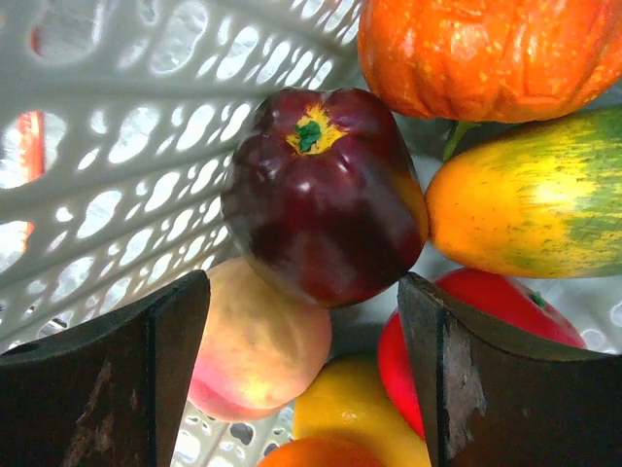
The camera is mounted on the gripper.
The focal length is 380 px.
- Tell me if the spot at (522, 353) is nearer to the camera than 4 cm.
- No.
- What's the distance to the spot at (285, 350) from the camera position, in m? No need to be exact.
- 0.16 m.
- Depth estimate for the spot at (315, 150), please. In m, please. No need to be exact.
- 0.13 m.
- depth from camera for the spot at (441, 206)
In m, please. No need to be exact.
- 0.15 m.
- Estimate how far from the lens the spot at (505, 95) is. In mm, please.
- 109 mm.
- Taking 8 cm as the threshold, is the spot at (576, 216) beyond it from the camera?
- Yes.
